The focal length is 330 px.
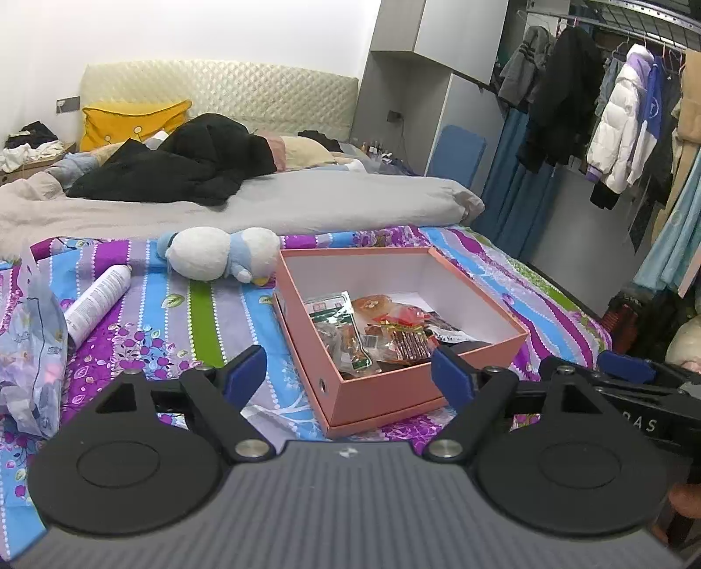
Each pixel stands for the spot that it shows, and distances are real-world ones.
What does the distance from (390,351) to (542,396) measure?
0.40 metres

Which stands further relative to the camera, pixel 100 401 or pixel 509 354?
pixel 509 354

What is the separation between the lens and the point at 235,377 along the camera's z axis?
0.11 meters

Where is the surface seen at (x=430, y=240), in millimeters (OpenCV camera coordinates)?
(255, -110, 1030)

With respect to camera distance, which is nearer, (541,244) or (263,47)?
(263,47)

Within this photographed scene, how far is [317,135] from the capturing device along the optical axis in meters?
1.77

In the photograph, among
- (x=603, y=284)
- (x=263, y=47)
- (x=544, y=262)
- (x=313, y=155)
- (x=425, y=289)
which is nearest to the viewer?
(x=425, y=289)

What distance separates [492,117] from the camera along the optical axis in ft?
7.11

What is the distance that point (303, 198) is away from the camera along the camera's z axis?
3.177 ft

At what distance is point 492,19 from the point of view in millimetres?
1606

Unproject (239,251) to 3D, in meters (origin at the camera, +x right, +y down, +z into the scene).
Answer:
(-0.214, -0.045, 0.607)

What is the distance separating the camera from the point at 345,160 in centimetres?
142.5

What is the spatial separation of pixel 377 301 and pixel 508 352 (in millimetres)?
267

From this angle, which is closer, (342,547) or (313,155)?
(342,547)

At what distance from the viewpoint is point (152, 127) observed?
1413 mm

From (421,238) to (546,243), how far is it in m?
1.88

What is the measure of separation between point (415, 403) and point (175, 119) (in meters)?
1.81

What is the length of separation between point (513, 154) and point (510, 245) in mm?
750

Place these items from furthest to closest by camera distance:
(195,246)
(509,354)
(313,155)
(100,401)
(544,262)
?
(544,262), (313,155), (195,246), (509,354), (100,401)

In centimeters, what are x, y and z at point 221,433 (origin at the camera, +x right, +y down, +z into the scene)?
(-2.9, 3.6, 6.3)

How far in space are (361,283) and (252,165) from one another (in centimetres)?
62.0

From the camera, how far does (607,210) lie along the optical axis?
1766 millimetres

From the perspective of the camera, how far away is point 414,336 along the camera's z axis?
1.652 ft
